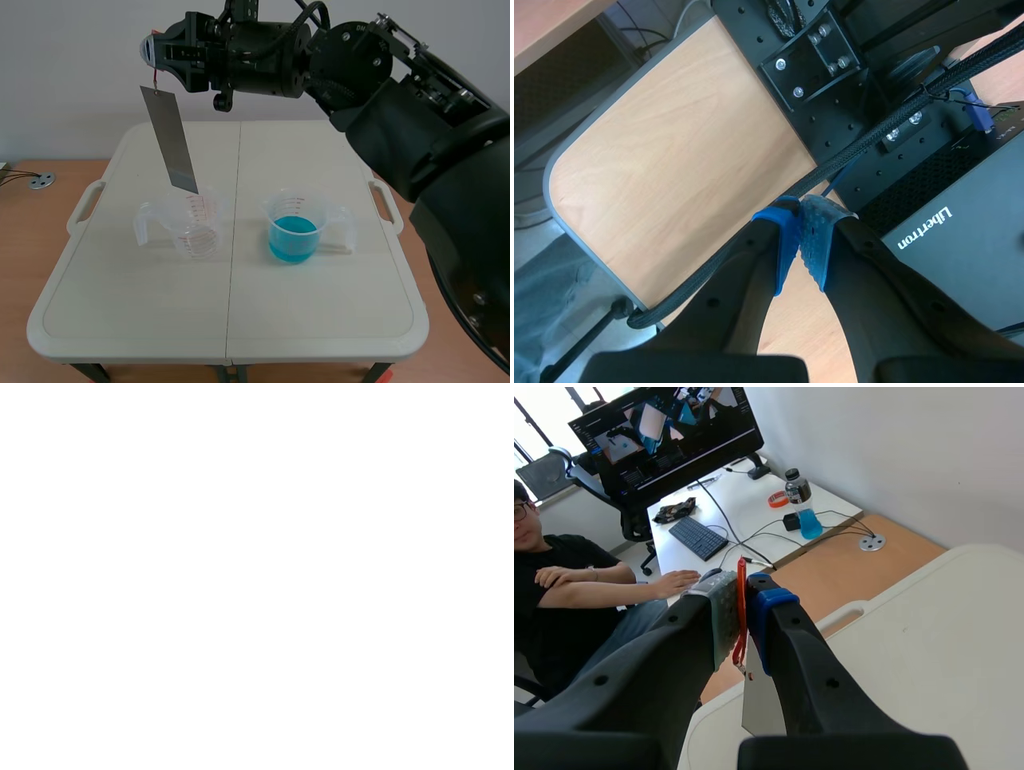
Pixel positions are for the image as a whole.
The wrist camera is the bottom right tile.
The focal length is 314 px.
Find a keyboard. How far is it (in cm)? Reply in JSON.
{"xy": [697, 537], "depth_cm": 125.6}
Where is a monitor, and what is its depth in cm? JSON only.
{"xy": [666, 435], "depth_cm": 115.7}
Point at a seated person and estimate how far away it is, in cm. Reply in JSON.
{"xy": [562, 594], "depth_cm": 95.8}
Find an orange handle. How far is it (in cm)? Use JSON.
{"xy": [741, 598], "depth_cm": 12.4}
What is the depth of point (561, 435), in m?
2.776
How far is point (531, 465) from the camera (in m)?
2.616
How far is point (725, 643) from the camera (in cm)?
11.6
